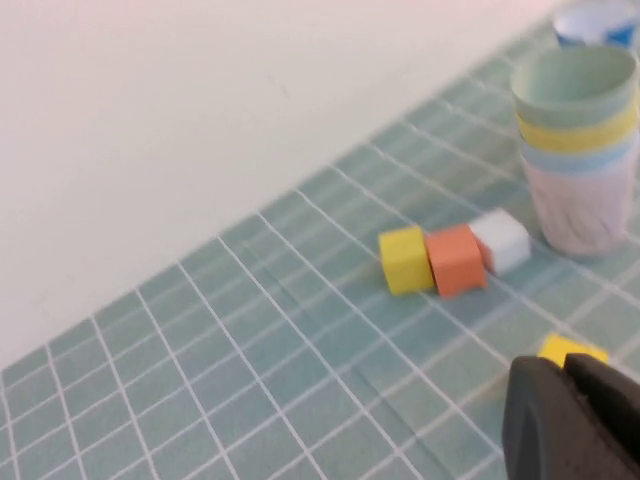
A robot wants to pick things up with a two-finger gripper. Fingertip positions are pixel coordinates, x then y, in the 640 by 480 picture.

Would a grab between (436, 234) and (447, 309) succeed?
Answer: Yes

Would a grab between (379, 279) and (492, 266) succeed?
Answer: Yes

